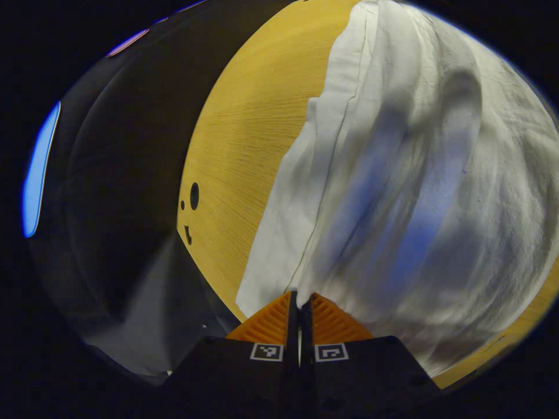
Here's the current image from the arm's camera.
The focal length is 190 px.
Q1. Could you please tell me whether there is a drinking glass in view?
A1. No, there is no drinking glass in view.

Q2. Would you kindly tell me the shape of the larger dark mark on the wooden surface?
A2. Roughly oval.

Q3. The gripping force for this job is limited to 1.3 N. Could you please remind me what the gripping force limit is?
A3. 1.3 N

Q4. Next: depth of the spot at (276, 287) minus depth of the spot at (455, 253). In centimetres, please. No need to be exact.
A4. 9 cm.

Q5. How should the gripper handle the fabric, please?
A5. Pinch an edge gently and lift slowly.

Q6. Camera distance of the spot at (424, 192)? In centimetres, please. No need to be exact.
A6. 8 cm.

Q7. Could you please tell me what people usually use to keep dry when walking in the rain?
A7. An umbrella or a raincoat.

